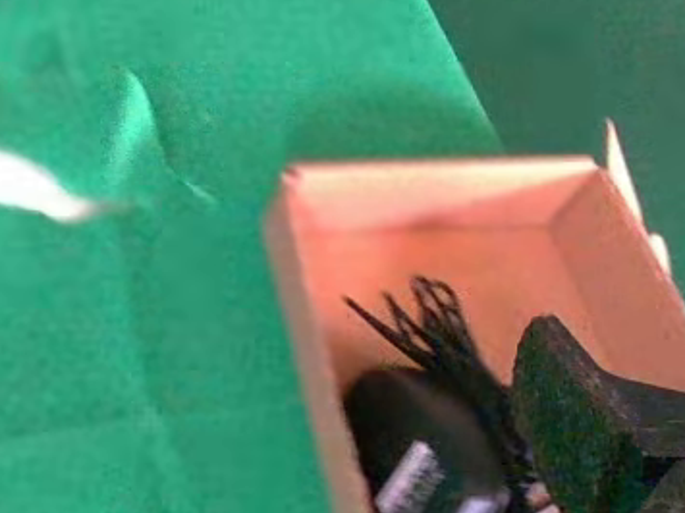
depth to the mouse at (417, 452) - 13.5 in
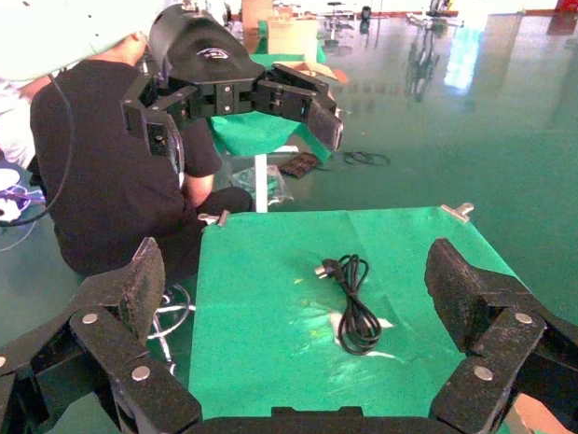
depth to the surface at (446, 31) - 147.3 in
